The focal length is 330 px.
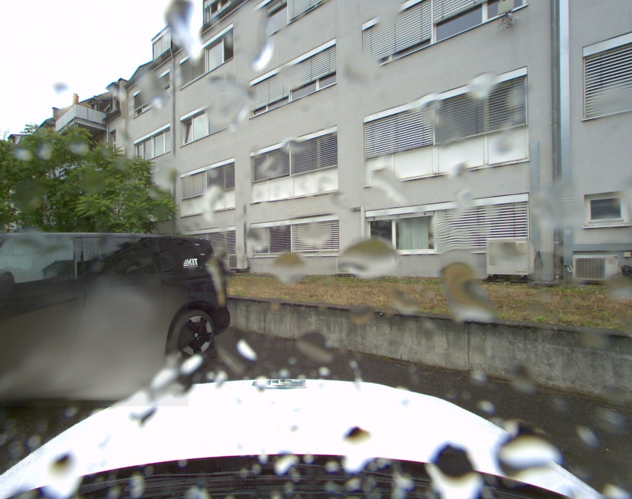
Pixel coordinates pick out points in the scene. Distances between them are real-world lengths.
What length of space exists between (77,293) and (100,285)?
288 millimetres

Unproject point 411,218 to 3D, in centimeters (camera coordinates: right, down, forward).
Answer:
(288, -95, 1064)

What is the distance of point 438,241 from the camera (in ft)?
32.8

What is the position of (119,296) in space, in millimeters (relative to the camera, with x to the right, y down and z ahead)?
(-2471, 581, 3800)

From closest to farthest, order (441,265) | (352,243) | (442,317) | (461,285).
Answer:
(442,317) < (461,285) < (441,265) < (352,243)

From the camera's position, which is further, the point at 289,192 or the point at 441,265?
the point at 289,192

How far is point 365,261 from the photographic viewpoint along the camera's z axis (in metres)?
11.1

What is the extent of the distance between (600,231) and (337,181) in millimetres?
6944

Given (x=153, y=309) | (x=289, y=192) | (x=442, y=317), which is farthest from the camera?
(x=289, y=192)

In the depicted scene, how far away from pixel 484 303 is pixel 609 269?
4221 mm

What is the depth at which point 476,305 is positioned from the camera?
521 centimetres

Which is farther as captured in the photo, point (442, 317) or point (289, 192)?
point (289, 192)

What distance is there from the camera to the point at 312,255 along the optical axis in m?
12.2

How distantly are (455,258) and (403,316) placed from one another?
5.56 meters

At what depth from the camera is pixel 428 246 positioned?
10538mm

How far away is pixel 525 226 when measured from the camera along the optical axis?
8.89 meters

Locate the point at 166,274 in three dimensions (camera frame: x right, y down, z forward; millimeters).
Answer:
(-2143, 353, 4431)

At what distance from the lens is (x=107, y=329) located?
11.8 feet

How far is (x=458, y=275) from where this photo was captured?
9.57 metres

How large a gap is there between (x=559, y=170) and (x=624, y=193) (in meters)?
1.23

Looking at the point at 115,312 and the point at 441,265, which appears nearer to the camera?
the point at 115,312

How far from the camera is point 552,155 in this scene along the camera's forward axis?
28.0 feet

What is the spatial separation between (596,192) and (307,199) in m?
7.73
